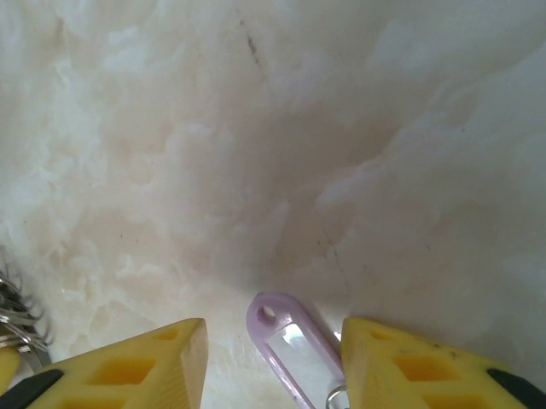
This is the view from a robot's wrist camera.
depth of point 293,323: 0.10m.
depth of point 326,261: 0.09m.
depth of point 91,356: 0.07m.
depth of point 174,228: 0.11m.
